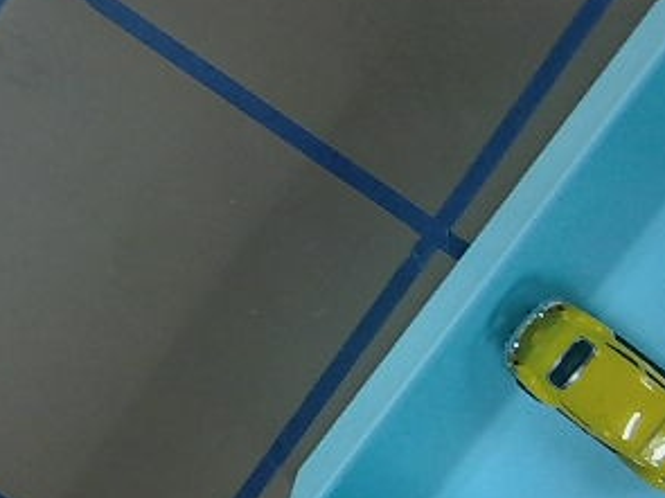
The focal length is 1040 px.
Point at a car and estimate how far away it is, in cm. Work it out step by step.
Location: (569, 359)
Edges: (586, 431), (644, 353)
Size in pixels = √((644 − 586)² + (431 − 353)²) = 97 px
Physical size ≈ 4.5 cm
Distance from the camera = focal length × physical size / size in pixels = 1040 × 4.5 / 97 = 48.2 cm
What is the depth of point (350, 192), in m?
0.51
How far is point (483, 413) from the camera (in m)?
0.52
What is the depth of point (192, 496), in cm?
52.9
